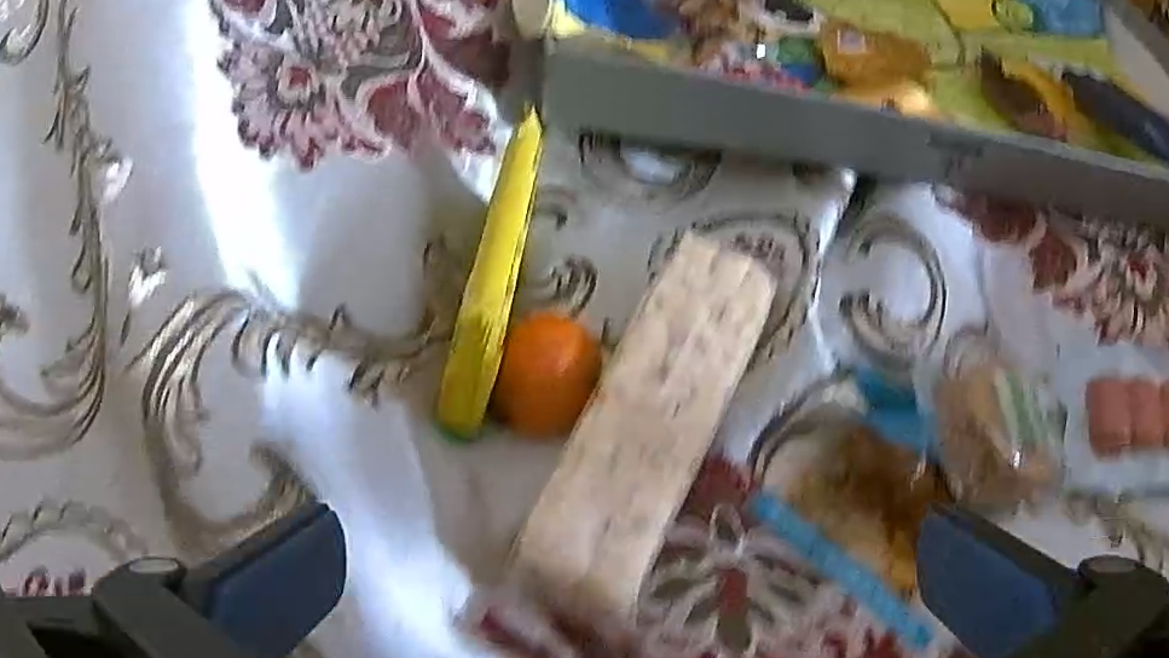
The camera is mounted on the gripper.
Does nudging the round cookie pack at (995, 429) on its left side, as the camera sees it, move it closer or farther, relative to the orange ball-shaped sweet?
farther
Tap the orange ball-shaped sweet on its side farthest from the round cookie pack at (995, 429). Does it scoot right or left as the camera sees it?
right
